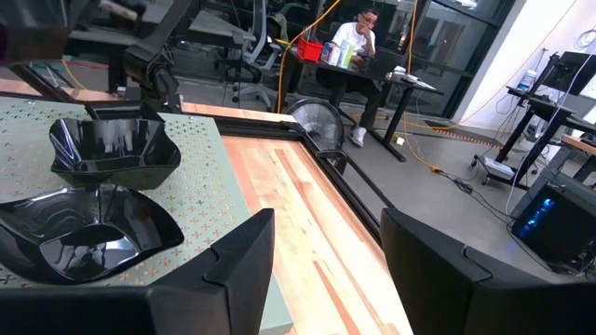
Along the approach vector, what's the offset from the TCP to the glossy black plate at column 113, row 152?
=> 6.8 inches.
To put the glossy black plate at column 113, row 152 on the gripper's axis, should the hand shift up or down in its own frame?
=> Down.
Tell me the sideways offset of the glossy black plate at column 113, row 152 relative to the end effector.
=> Left by 7.5 inches.
